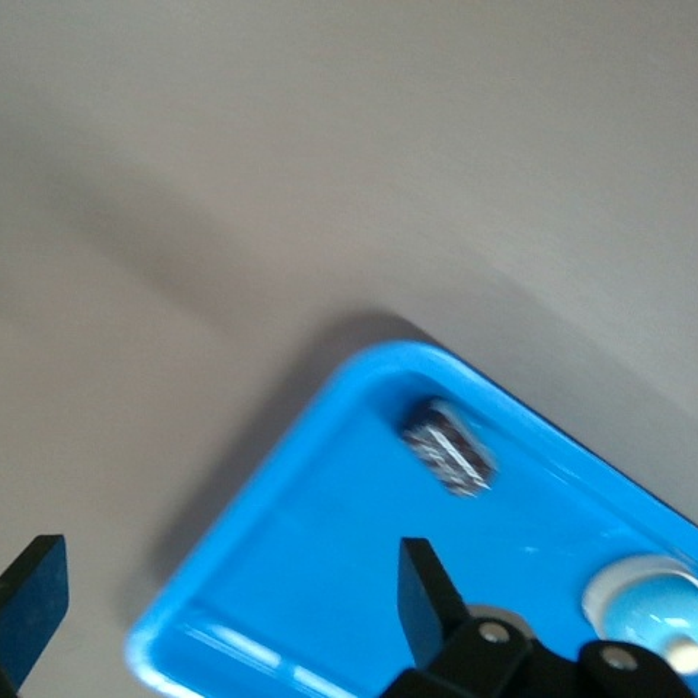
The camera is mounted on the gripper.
Q1. Break down the path from the hand to the capacitor into its three gripper-frame parts. A rough figure will do.
A1. To get to the capacitor: 97mm to the right, 9mm up and 107mm forward.

Q2. Break down the path from the hand to the bell into its three gripper-frame parts. A rough figure will do.
A2. To get to the bell: 216mm to the right, 86mm down and 126mm forward.

Q3. Tell me how far the end effector's fingertips are from the tray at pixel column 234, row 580. A rough figure will do.
A3. The gap is 185mm.

